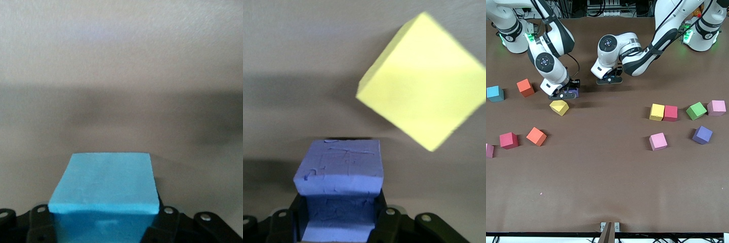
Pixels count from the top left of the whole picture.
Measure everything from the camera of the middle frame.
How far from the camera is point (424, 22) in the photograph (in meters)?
0.10

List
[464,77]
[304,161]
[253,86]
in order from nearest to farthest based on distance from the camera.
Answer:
[464,77]
[304,161]
[253,86]

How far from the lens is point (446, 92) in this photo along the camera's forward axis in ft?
0.39

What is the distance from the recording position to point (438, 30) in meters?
0.11

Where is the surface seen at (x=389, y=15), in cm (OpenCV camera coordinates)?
(2.0, -8.5, 15.7)

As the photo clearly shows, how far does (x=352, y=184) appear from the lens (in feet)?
0.43

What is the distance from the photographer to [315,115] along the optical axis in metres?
0.19

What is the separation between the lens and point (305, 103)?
0.602 ft

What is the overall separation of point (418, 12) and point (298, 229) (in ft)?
0.58

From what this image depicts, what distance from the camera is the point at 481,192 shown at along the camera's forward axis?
8.30 inches

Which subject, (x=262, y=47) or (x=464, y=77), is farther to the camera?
(x=262, y=47)

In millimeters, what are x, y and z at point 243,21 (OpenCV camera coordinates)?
(-103, -86, 161)

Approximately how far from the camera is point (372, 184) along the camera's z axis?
13.1 centimetres

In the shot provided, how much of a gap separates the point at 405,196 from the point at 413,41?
0.17 meters

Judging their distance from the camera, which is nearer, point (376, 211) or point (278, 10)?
point (376, 211)

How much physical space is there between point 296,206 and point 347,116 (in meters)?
0.09

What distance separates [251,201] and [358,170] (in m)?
0.17
